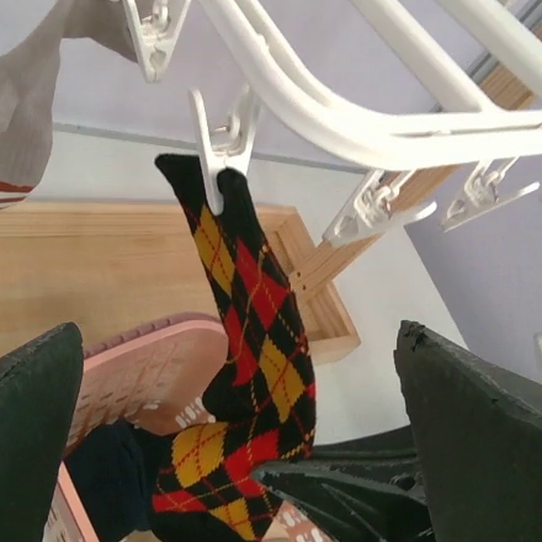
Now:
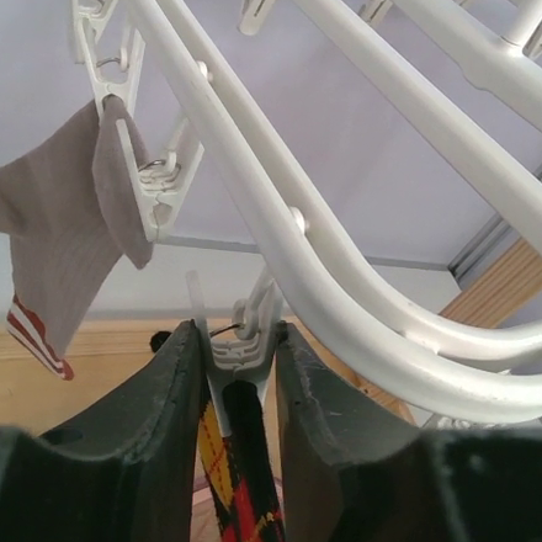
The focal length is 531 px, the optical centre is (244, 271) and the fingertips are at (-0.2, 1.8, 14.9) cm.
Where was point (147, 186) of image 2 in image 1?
[145, 37]
